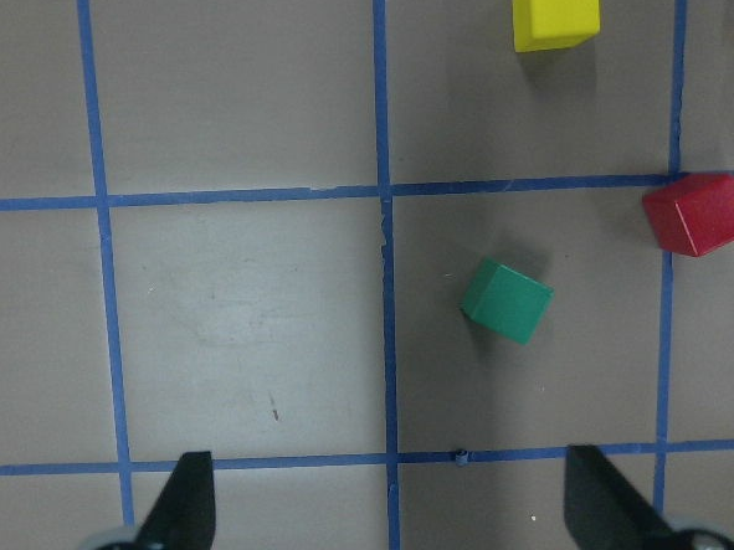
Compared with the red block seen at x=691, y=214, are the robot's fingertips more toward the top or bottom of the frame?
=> Bottom.
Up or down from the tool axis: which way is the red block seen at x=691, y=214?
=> up
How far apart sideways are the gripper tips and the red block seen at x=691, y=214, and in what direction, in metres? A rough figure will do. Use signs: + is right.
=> +0.25
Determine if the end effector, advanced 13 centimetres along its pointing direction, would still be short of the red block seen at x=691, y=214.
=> Yes.
